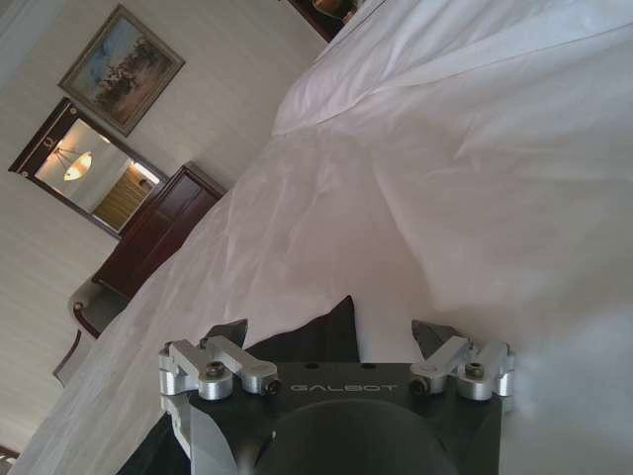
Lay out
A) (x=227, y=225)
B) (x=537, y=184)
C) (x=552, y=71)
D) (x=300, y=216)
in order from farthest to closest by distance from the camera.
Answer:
(x=227, y=225)
(x=300, y=216)
(x=552, y=71)
(x=537, y=184)

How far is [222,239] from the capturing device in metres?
0.777

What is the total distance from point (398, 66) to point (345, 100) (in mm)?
195

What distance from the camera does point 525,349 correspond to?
0.139 m

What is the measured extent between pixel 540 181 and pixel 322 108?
64.2 centimetres

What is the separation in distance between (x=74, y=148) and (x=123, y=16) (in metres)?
1.104

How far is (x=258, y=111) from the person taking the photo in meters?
3.333

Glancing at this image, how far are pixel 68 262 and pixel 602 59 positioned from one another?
12.702ft

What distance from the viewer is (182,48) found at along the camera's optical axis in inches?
122.41

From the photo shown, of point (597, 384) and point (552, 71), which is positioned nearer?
point (597, 384)

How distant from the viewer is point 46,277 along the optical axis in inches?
130.84

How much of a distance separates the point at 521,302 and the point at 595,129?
0.093 m

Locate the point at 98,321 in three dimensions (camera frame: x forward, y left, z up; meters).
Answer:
(2.861, 1.591, -0.602)

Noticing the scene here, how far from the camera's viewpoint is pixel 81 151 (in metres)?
3.128

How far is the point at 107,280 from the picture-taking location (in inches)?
119.17

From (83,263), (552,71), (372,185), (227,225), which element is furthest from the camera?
(83,263)

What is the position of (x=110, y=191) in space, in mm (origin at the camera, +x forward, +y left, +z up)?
(3246, 1703, 410)

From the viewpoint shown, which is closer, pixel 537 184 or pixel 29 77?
pixel 537 184

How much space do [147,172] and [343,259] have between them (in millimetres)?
3349

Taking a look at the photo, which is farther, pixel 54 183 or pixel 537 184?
pixel 54 183

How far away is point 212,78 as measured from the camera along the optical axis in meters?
3.204

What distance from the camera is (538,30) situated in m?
0.247

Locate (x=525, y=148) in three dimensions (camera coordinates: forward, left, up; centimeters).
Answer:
(20.9, -11.6, 5.0)
